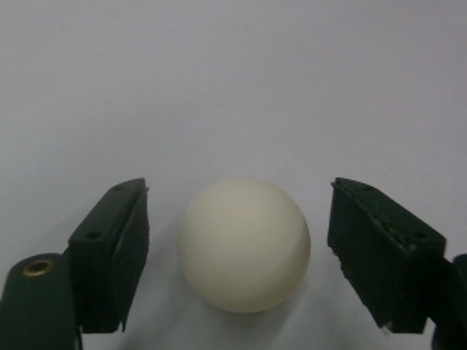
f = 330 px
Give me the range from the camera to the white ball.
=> Somewhere near 8.3 cm.
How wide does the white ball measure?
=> I'd say 3.7 cm.
